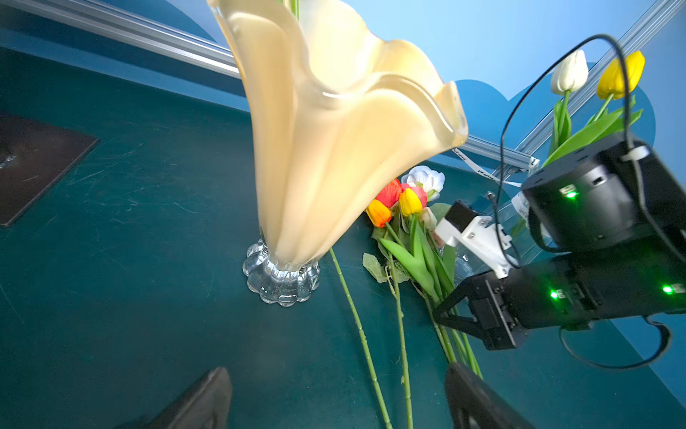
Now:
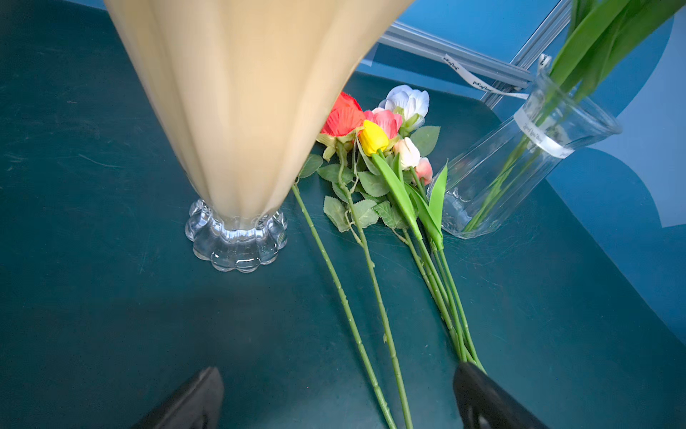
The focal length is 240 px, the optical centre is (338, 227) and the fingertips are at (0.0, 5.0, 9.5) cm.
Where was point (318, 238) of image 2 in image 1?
[345, 284]
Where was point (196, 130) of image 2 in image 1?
[291, 205]
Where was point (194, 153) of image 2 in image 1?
[280, 215]
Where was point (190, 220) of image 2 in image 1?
[248, 259]
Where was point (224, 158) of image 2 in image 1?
[298, 222]
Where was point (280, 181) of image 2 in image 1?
[328, 239]
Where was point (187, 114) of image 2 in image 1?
[289, 196]
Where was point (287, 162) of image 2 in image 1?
[337, 228]
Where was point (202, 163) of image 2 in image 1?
[285, 223]
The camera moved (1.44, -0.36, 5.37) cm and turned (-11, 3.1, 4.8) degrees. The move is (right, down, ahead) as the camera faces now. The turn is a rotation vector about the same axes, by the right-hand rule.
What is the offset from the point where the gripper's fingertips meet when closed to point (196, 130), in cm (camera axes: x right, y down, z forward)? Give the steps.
Same point in image 1: (291, 205)
Lens distortion: small
With the camera's turn undone = (291, 205) rotated by (11, -3.1, -4.8) degrees = (272, 161)
Parallax in x = 272 - 196 = 76 px
Pixels from centre = 272 - 338 = -66 px
Depth = (focal length × move right - pixels from centre × move ahead) / parallax = (240 × 1.44 - (-66) × 5.37) / 76 = (345.6 - (-354.42)) / 76 = 700.02 / 76 = 9.2 cm
Right of the camera ≈ -5.4 cm
Down from the camera ≈ -3.5 cm
From the fingertips = (right, down, depth) - fingertips = (-5.4, -3.5, 9.2) - (0.0, 5.0, 9.5) = (-5.4, -8.5, -0.3) cm
Between the fingers? no
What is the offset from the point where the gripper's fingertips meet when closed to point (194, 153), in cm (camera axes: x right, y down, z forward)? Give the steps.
Same point in image 1: (280, 215)
Lens distortion: small
With the camera's turn undone = (280, 215) rotated by (11, -3.1, -4.8) degrees = (261, 173)
Parallax in x = 261 - 194 = 67 px
Pixels from centre = 261 - 338 = -77 px
Depth = (focal length × move right - pixels from centre × move ahead) / parallax = (240 × 1.44 - (-77) × 5.37) / 67 = (345.6 - (-413.49)) / 67 = 759.09 / 67 = 11.3 cm
Right of the camera ≈ -6.8 cm
Down from the camera ≈ -3.3 cm
From the fingertips = (right, down, depth) - fingertips = (-6.8, -3.3, 11.3) - (0.0, 5.0, 9.5) = (-6.8, -8.3, 1.8) cm
Between the fingers? no
